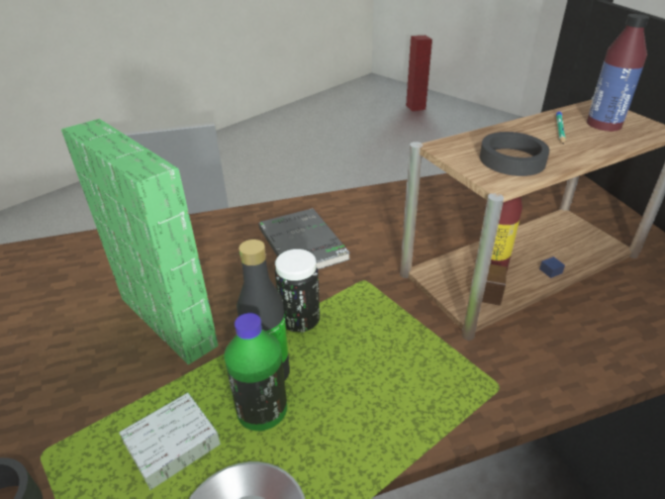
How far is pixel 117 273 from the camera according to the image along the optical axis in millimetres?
847

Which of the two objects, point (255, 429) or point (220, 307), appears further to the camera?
point (220, 307)

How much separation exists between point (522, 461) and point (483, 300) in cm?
97.5

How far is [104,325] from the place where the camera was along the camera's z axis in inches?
33.66

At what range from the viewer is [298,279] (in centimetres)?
75.8

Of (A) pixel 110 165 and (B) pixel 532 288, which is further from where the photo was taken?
(B) pixel 532 288

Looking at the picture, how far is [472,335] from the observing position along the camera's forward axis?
79.7 cm

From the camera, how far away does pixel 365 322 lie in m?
0.842

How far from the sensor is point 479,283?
73.1cm

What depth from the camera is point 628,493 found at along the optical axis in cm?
128.6

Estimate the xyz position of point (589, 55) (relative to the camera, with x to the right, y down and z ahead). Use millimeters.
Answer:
(601, -453, 1145)

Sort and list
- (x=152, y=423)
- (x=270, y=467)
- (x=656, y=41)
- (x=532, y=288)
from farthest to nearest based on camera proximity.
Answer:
(x=656, y=41)
(x=532, y=288)
(x=152, y=423)
(x=270, y=467)

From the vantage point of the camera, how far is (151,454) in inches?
25.01

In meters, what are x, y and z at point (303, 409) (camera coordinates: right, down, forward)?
(-0.039, 0.222, 0.711)

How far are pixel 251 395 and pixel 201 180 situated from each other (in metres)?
1.873

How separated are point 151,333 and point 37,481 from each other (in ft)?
0.823

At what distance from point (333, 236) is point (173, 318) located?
38.2cm
